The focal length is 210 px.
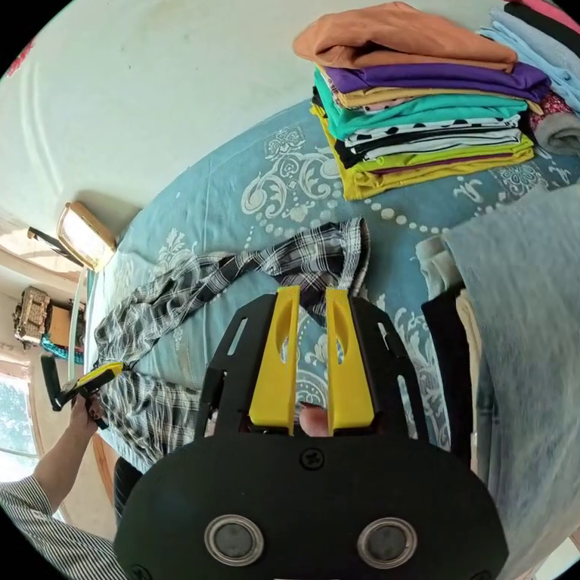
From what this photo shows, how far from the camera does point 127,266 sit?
27.80 inches

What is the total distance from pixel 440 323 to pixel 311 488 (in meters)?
0.169

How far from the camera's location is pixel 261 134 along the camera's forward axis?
1.639 ft

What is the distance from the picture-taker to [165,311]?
455 millimetres

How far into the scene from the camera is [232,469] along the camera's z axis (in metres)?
0.041

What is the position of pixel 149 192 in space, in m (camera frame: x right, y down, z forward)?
(-0.602, -0.411, 0.743)

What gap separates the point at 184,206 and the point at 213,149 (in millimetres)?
237

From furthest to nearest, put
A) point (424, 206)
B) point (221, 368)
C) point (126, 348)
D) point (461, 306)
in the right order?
point (126, 348) > point (424, 206) > point (461, 306) > point (221, 368)

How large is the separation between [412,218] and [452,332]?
0.587 ft

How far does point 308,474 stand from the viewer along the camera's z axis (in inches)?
1.56

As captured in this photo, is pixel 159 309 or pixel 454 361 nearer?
pixel 454 361

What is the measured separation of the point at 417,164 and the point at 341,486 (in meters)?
0.360

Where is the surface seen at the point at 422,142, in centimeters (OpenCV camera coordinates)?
(17.9, -20.9, 21.8)

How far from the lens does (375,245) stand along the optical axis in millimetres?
270

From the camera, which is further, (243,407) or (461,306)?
(461,306)

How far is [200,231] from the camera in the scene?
48.4 centimetres

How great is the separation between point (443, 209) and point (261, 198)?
1.083 ft

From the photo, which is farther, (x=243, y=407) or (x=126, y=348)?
(x=126, y=348)

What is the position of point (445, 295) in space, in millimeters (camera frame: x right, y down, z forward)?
(137, 4, 156)

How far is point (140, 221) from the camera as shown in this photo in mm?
762

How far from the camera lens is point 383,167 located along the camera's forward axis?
26.2cm

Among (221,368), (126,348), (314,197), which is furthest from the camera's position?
(126,348)

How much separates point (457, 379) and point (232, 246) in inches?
16.03
